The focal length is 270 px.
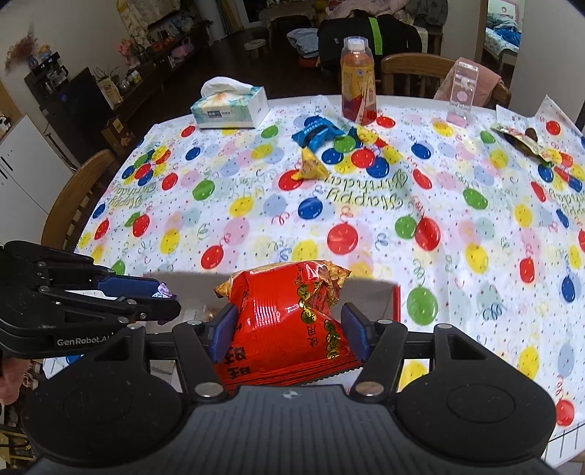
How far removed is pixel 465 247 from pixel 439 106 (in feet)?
1.286

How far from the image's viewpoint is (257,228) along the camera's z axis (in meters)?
0.417

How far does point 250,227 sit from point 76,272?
0.283 metres

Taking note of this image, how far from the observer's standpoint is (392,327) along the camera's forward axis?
9.0 cm

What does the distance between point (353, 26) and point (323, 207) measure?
168.5 cm

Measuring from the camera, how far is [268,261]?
0.385 meters

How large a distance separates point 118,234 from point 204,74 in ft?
9.707

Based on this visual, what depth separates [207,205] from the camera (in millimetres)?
461

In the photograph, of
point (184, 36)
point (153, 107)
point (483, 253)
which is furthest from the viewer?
point (184, 36)

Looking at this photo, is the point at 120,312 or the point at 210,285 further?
the point at 210,285

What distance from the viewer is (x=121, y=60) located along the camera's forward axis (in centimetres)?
215.4

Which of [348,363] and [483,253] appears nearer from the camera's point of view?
[348,363]

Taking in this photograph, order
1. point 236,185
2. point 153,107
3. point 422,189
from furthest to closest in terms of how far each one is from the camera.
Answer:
point 153,107 > point 236,185 > point 422,189

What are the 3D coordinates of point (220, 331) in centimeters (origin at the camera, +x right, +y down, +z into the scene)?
(-2.7, 3.4, 10.1)

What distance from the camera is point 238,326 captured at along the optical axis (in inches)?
4.74

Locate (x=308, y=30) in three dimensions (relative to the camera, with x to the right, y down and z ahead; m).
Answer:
(0.176, -2.001, 1.989)

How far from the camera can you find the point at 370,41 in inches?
54.02

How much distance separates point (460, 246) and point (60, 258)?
1.493 ft

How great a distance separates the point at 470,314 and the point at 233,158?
494 mm

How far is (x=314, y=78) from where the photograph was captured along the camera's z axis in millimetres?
2034

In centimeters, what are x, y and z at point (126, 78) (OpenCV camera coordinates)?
(-178.9, -182.1, 219.6)

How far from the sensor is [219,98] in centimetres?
53.2

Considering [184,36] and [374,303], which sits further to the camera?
[184,36]
